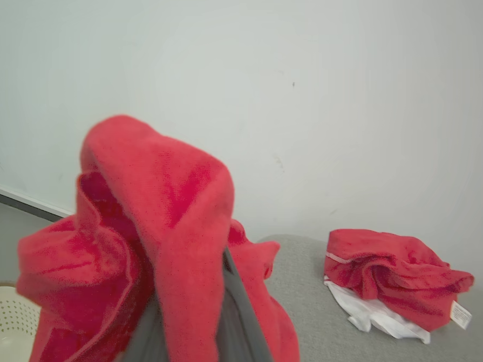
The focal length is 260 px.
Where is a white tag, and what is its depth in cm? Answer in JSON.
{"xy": [460, 314], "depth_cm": 31.3}
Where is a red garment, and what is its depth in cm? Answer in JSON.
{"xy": [383, 265], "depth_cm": 31.3}
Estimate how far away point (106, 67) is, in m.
0.626
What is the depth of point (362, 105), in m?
0.502
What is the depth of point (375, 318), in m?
0.316
